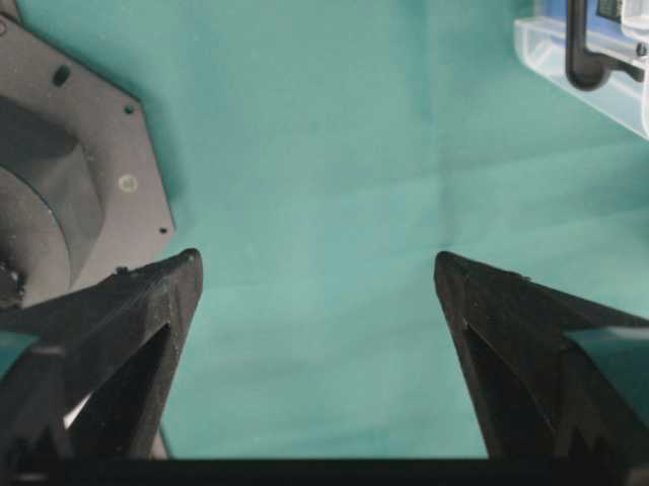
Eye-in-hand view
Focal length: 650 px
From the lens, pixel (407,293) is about 484 millimetres away.
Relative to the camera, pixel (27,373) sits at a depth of 92 millimetres.
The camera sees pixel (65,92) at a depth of 371 millimetres.
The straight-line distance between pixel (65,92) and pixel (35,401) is 318 millimetres.
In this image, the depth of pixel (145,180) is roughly 400 millimetres.
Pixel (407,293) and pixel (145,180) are 208 millimetres apart.
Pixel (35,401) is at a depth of 90 millimetres.
